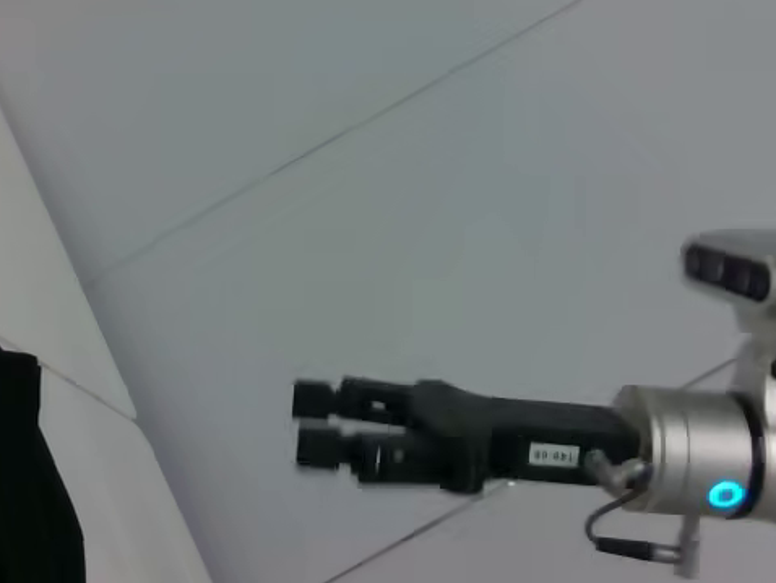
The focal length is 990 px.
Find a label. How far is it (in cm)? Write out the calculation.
Location: (562, 457)
Opposite edges: (529, 454), (578, 457)
Size in the image = √((578 - 529)² + (457 - 454)²) = 49 px
True size ≈ 2.3 cm
Depth = focal length × true size / size in the image = 990 × 2.3 / 49 = 46.5 cm
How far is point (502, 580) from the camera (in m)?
0.805
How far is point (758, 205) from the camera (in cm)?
84.7
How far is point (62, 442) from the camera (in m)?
0.656
